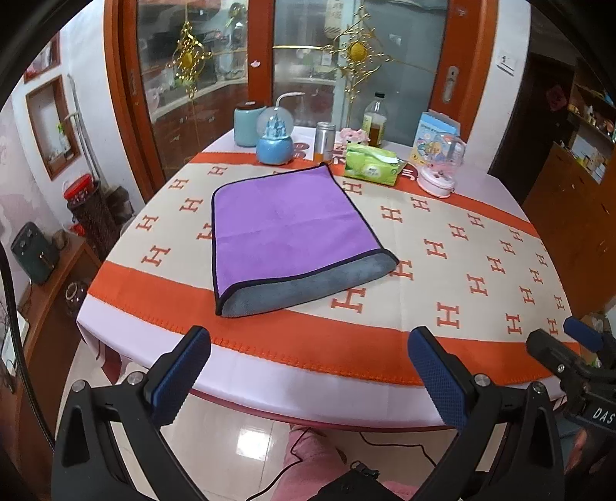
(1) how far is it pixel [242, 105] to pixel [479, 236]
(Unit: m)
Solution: 0.750
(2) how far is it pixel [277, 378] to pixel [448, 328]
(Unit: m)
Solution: 0.270
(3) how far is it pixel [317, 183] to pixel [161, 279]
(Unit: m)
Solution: 0.388
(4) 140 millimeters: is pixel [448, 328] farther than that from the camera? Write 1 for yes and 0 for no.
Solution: 1
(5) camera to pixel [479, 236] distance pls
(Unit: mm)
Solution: 472
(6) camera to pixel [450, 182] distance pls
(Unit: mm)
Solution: 535
